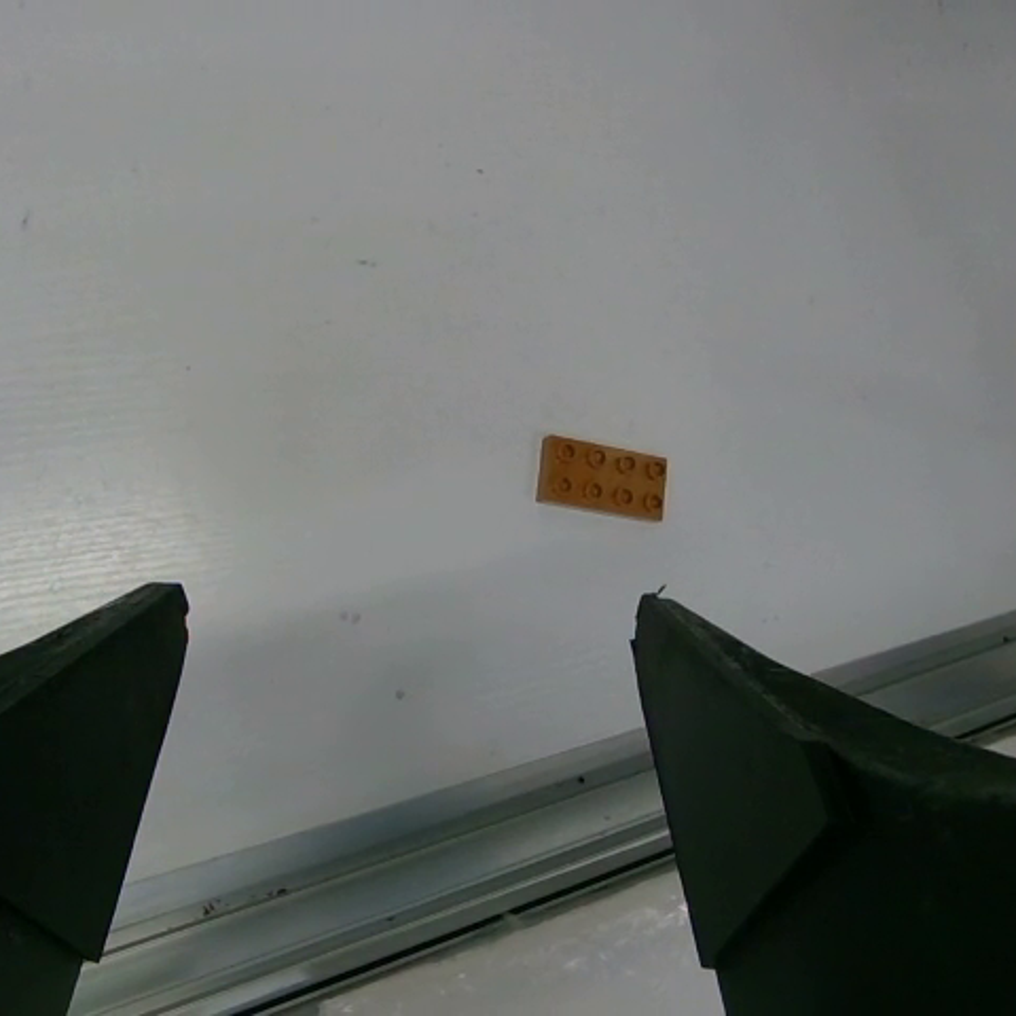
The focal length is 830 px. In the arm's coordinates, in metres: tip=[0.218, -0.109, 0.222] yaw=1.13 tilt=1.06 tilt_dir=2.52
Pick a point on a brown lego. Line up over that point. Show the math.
Brown lego: pixel (595, 477)
Going straight down, the gripper lands at: (269, 627)
Offset right in the image ≈ 0.149 m
Offset up in the image ≈ 0.073 m
Image right, in the arm's axes = (cos(yaw), sin(yaw)) = (cos(1.13), sin(1.13)) = (0.427, 0.904)
Image up, in the arm's axes = (-sin(yaw), cos(yaw)) = (-0.904, 0.427)
Move = offset right × image right + offset up × image up = 0.149 × (0.427, 0.904) + 0.073 × (-0.904, 0.427) = (-0.002, 0.166) m
Target = tip + move = (0.218, -0.109) + (-0.002, 0.166) = (0.216, 0.057) m
Length of the move = √((-0.002)² + 0.166²) = 0.166 m
Lined up to begin with (within 0.02 m)? 0.166 ≥ 0.02, so no
